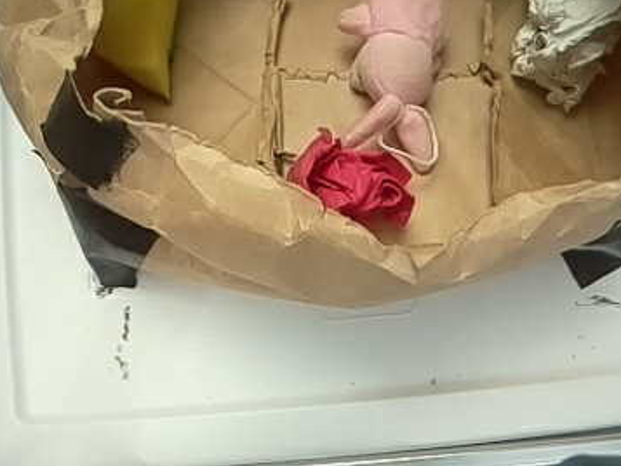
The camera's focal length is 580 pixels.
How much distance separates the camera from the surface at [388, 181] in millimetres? 250mm.
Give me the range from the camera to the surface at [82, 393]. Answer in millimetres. 268mm.
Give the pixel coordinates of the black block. Not visible.
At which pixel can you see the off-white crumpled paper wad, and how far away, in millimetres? [569, 19], 254mm
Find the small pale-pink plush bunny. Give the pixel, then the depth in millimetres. [395, 47], 262mm
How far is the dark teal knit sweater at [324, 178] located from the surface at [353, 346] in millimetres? No dark teal knit sweater in this image.
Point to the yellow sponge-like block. [140, 0]
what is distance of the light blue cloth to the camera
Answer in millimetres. Not found.
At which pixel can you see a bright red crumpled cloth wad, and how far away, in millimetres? [360, 178], 243mm
